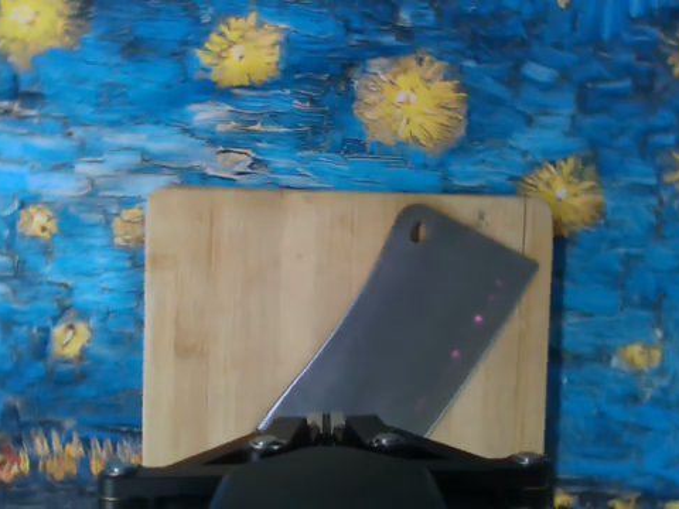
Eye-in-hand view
How far does the camera sit from the spot at (576, 51)? Reply in plain English. About 0.377 metres.
Judging from the image, how far is the spot at (364, 323) from the spot at (116, 136)? Reply in plain English. 0.182 metres
In this picture, how far from the camera is the spot at (309, 352)? Reply in plain English. It's about 0.374 metres away.
Tell me the distance from the viewpoint to the spot at (505, 150). Reply in plain English. Somewhere near 0.381 metres.
What is the Euclidean distance between the spot at (446, 232) and the spot at (309, 352)? Reply in plain English. That's roughly 0.106 metres.
How far back from the lens is the spot at (364, 323)? Reply in plain English. 0.372 metres from the camera.
Please tell me the depth of the spot at (389, 64) as seen from the camera. Reply in plain English. Its depth is about 0.375 metres.
Are the camera and the spot at (446, 232) separated by more than 0.84 metres? (yes/no) No
